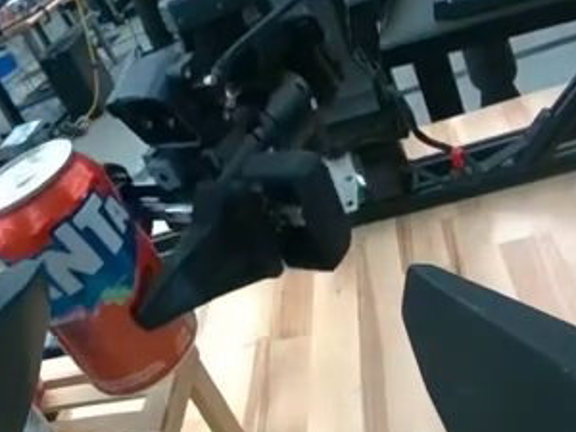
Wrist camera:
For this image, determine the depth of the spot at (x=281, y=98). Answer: roughly 15.4 inches
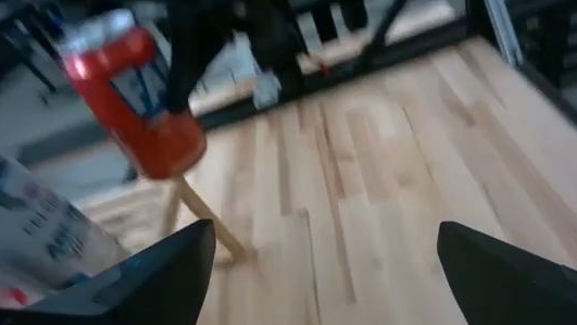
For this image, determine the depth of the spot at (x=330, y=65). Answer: roughly 28.4 inches
